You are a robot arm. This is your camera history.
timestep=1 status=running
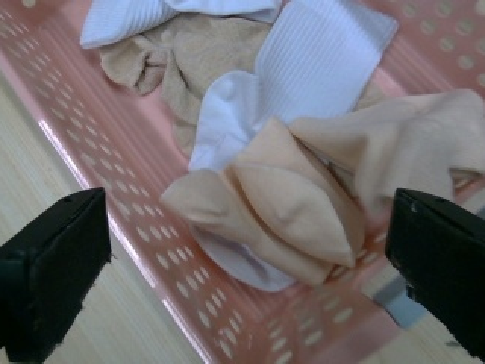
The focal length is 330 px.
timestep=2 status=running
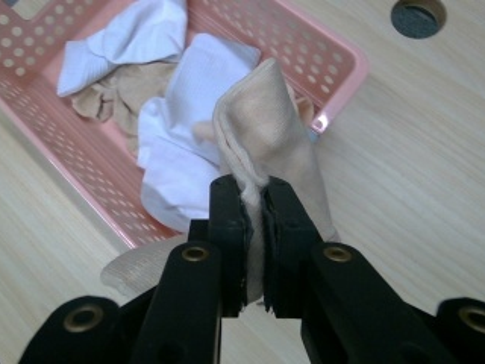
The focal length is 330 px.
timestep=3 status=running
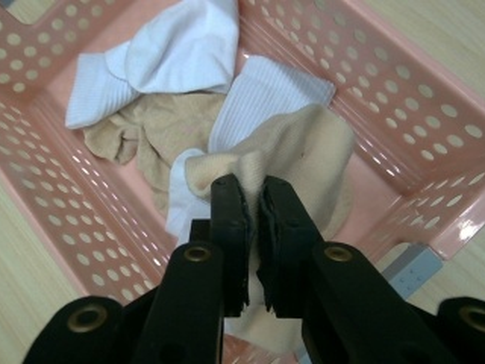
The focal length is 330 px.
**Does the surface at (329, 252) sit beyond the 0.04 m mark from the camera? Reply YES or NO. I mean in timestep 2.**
YES.

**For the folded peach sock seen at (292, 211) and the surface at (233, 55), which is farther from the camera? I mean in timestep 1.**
surface at (233, 55)

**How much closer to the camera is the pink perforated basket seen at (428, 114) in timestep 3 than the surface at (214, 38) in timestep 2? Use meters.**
0.135

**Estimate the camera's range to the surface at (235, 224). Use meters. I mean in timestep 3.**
0.078

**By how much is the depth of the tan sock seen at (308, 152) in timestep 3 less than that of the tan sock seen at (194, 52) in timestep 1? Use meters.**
0.063

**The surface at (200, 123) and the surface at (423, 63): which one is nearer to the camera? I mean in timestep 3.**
surface at (423, 63)

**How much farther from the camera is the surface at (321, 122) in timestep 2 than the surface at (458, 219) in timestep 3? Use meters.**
0.075

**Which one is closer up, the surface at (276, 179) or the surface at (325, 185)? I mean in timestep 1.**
surface at (276, 179)

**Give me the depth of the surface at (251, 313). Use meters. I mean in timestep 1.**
0.199

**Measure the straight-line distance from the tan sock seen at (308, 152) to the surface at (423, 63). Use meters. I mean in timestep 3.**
0.078

